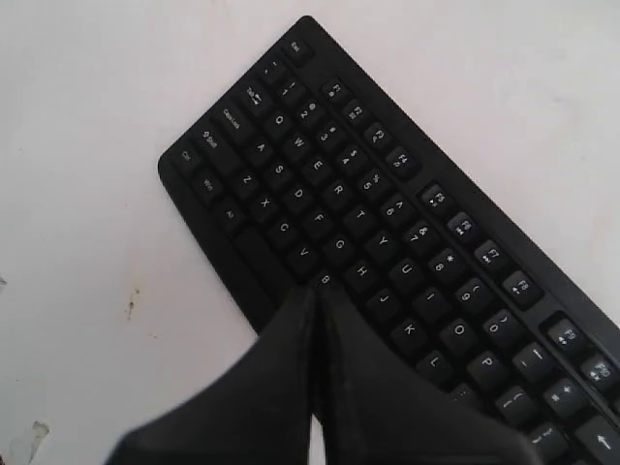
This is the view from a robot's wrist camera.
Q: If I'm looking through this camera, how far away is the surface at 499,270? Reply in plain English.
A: It's roughly 23.1 cm from the lens.
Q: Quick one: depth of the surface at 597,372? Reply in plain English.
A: 21.2 cm.
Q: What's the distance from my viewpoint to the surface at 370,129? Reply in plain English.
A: It's roughly 26.2 cm from the lens.
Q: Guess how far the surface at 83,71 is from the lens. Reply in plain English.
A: Roughly 35.7 cm from the viewpoint.
